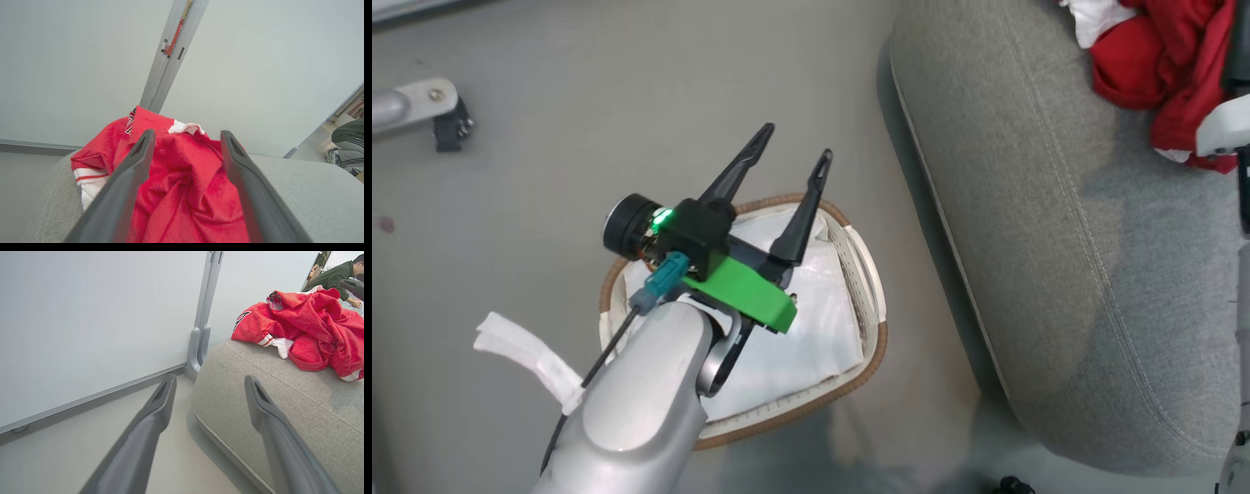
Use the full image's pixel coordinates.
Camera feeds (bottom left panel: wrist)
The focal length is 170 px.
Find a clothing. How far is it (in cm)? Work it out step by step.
Pixel: (306, 331)
Edge pixels: (300, 369), (319, 289)
Size in pixels = sqrt((319 - 300)^2 + (369 - 289)^2) = 82 px
Real size: about 15.6 cm
Distance from the camera = focal length * real size / size in pixels = 170 * 15.6 / 82 = 32.3 cm
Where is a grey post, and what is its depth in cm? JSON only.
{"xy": [200, 337], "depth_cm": 72.3}
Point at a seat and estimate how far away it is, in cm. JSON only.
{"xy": [313, 418], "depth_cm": 27.9}
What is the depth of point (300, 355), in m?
0.321
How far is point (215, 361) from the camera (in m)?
0.400
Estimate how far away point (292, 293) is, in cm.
35.3
